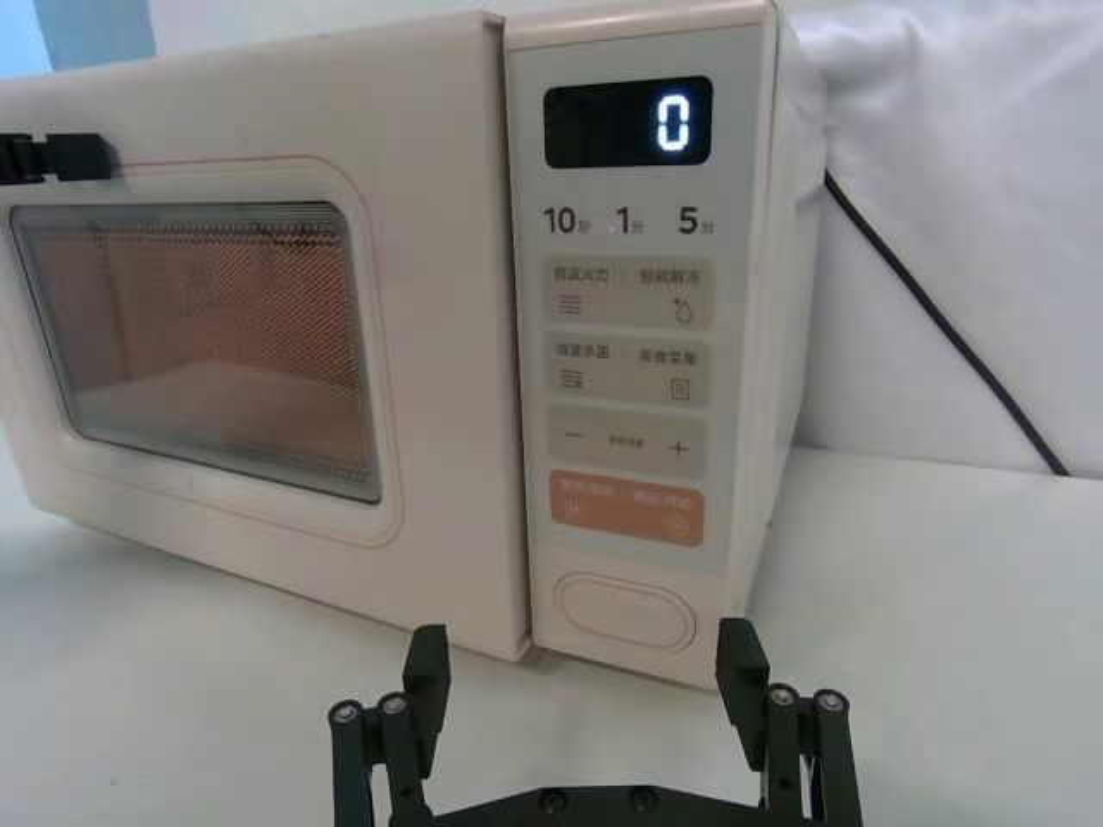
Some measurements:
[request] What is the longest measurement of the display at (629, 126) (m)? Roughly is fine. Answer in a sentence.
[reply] The longest visible dimension of the display at (629, 126) is 0.05 m.
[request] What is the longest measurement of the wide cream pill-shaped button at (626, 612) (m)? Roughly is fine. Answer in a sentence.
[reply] The longest visible dimension of the wide cream pill-shaped button at (626, 612) is 0.06 m.
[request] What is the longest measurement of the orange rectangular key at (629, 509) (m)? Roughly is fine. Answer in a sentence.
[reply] The longest visible dimension of the orange rectangular key at (629, 509) is 0.06 m.
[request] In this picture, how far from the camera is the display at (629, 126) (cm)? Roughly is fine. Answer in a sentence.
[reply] From the viewpoint of this photo, the display at (629, 126) is 20 cm away.
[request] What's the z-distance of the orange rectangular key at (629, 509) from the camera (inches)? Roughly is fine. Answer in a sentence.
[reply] The depth of the orange rectangular key at (629, 509) is 10 in.
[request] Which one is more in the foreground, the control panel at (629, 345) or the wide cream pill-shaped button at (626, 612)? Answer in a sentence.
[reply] Between the control panel at (629, 345) and the wide cream pill-shaped button at (626, 612), the one more in the foreground is the control panel.
